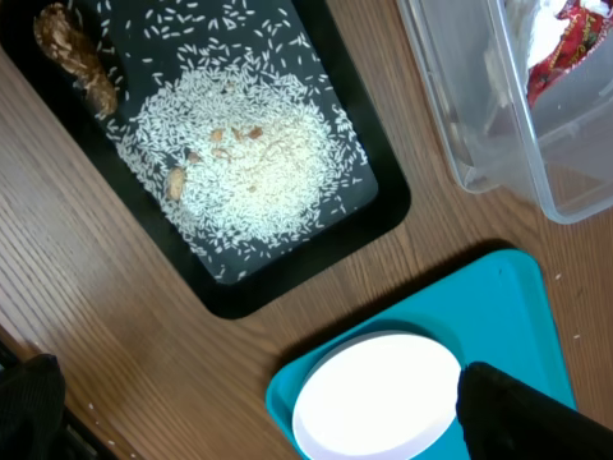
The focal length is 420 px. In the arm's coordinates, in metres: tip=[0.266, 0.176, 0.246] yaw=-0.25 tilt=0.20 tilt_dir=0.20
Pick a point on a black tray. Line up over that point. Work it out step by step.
Black tray: pixel (231, 300)
Spot straight below the gripper: (207, 160)
Error right in the picture ≈ 0.016 m
Error up in the picture ≈ -0.123 m
Picture right, in the arm's axes = (cos(yaw), sin(yaw)) = (cos(-0.25), sin(-0.25)) = (0.969, -0.247)
Picture up, in the arm's axes = (-sin(yaw), cos(yaw)) = (0.247, 0.969)
Move = error right * picture right + error up * picture up = 0.016 * (0.969, -0.247) + (-0.123) * (0.247, 0.969) = (-0.015, -0.123) m
Goal = tip + move = (0.266, 0.176) + (-0.015, -0.123) = (0.251, 0.053) m
Distance to move = sqrt((-0.015)^2 + (-0.123)^2) = 0.124 m
Lined up before the move (within 0.02 m)? 0.124 >= 0.02, so no
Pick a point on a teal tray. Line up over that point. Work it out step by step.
Teal tray: pixel (482, 311)
Spot straight below the gripper: (207, 160)
Error right in the picture ≈ 0.278 m
Error up in the picture ≈ -0.164 m
Picture right, in the arm's axes = (cos(yaw), sin(yaw)) = (cos(-0.25), sin(-0.25)) = (0.969, -0.247)
Picture up, in the arm's axes = (-sin(yaw), cos(yaw)) = (0.247, 0.969)
Move = error right * picture right + error up * picture up = 0.278 * (0.969, -0.247) + (-0.164) * (0.247, 0.969) = (0.229, -0.228) m
Goal = tip + move = (0.266, 0.176) + (0.229, -0.228) = (0.495, -0.052) m
Distance to move = sqrt(0.229^2 + (-0.228)^2) = 0.323 m
Lined up before the move (within 0.02 m)? 0.323 >= 0.02, so no
